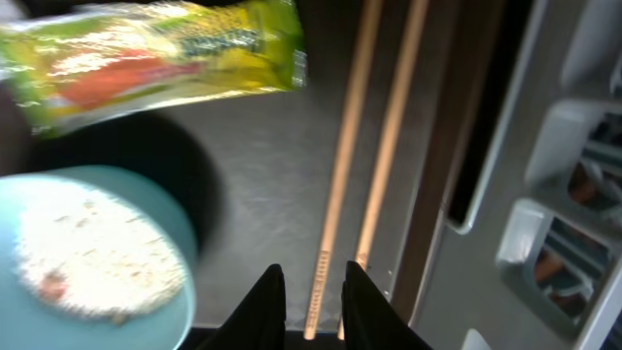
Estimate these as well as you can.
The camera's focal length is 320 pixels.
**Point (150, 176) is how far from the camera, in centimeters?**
18.1 cm.

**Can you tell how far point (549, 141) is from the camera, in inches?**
5.0 in.

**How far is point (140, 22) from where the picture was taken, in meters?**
0.144 m.

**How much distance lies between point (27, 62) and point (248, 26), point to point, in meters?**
0.101 m.

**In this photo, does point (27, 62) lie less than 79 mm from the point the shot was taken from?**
No.

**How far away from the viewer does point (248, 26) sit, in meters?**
0.149 m.

